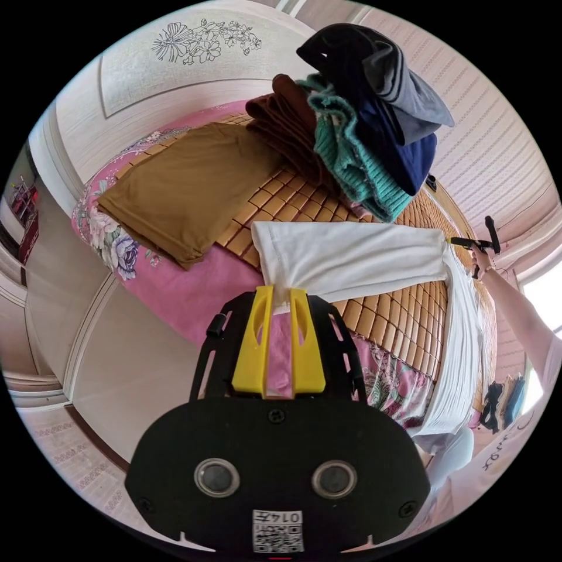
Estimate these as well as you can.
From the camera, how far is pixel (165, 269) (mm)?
Pixel (165, 269) sits about 169mm away.
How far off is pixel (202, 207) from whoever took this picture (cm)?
Around 18.5cm.
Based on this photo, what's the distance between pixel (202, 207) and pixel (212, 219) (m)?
roughly 0.025m
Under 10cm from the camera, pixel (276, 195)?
no
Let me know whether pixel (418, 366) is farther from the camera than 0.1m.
yes
